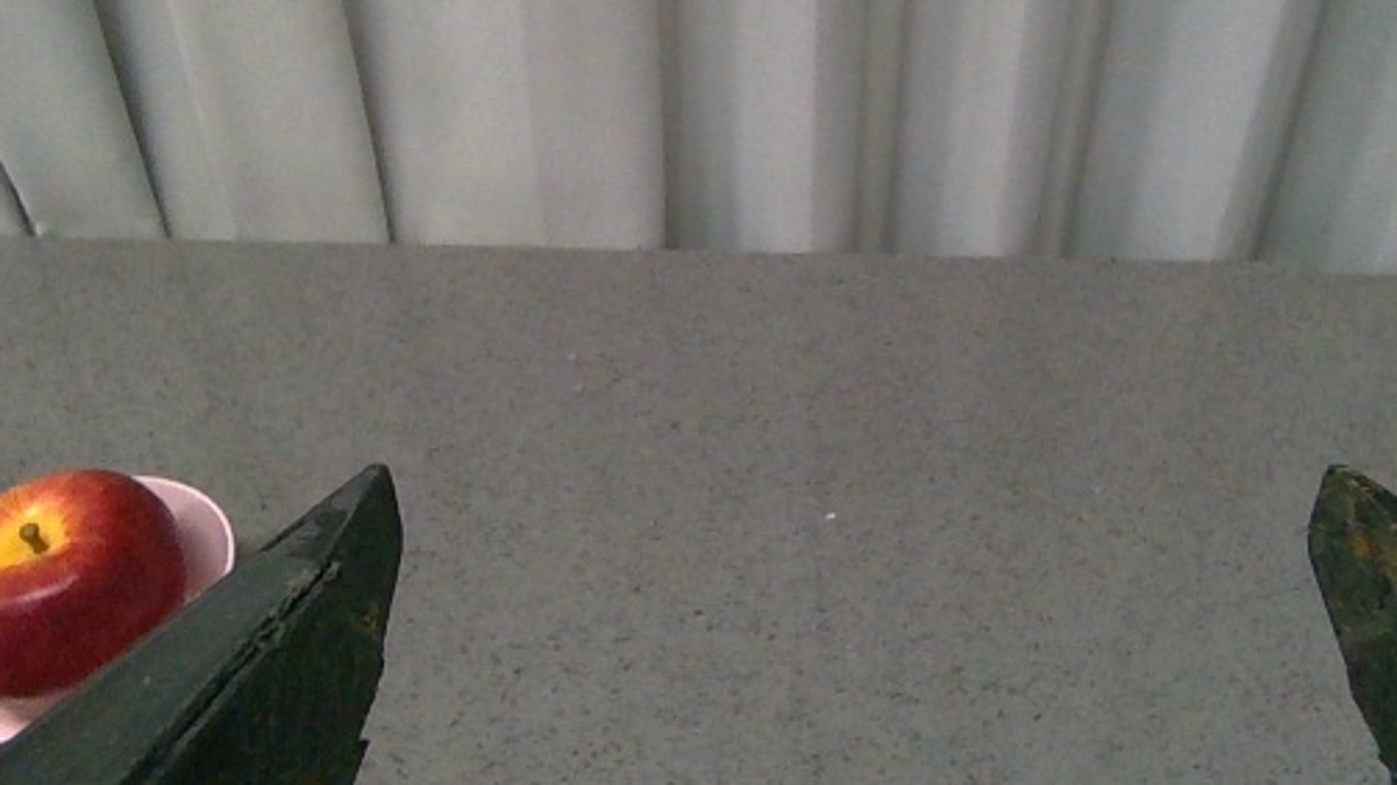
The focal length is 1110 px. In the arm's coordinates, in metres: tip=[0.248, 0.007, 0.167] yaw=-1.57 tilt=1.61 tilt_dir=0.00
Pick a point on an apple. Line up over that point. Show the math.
Apple: at (51, 577)
Going straight down, the gripper lands: below the image
Gap right in the image: about -0.248 m
Gap up in the image: about 0.199 m
Image right, in the arm's axes = (cos(yaw), sin(yaw)) = (cos(-1.57), sin(-1.57)) = (0.001, -1.000)
Image up, in the arm's axes = (-sin(yaw), cos(yaw)) = (1.000, 0.001)
Move = gap right * image right + gap up * image up = -0.248 * (0.001, -1.000) + 0.199 * (1.000, 0.001) = (0.199, 0.248) m
Target = tip + move = (0.248, 0.007) + (0.199, 0.248) = (0.447, 0.255) m
Distance to move = sqrt(0.199^2 + 0.248^2) = 0.318 m
Already lined up (within 0.02 m)? 0.318 >= 0.02, so no
